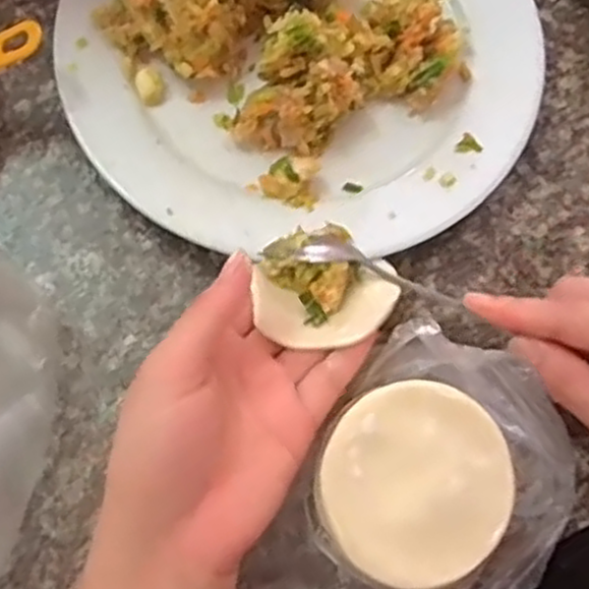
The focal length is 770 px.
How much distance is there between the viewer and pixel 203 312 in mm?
287

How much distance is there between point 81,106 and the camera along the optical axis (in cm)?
37.4

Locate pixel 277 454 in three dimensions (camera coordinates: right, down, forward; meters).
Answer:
(-0.007, 0.062, 0.302)

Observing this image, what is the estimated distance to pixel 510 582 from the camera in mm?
343

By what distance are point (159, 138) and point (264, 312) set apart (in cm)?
11.3

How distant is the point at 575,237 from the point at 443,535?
0.586 ft

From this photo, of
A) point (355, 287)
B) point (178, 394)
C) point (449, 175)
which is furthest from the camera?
point (449, 175)

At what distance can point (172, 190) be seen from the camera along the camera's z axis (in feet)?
1.204

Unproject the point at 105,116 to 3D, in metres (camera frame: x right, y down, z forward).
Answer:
(-0.095, -0.089, 0.376)

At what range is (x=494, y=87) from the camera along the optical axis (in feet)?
1.305

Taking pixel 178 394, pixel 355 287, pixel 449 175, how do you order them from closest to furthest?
1. pixel 178 394
2. pixel 355 287
3. pixel 449 175

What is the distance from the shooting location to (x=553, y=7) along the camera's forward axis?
0.439 m

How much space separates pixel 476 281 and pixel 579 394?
3.21 inches

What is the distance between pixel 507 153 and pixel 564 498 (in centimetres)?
16.3

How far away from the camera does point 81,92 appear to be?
377 millimetres

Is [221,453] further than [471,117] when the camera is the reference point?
No

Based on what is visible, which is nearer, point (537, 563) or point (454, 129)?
point (537, 563)

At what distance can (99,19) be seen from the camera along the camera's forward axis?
38.0 cm

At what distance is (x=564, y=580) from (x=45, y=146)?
360 millimetres

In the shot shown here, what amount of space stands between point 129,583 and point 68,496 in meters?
0.089

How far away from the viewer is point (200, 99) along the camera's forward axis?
0.394 m

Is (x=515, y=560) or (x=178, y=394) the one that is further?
(x=515, y=560)

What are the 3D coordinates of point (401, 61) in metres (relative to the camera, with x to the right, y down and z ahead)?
(0.054, -0.118, 0.385)
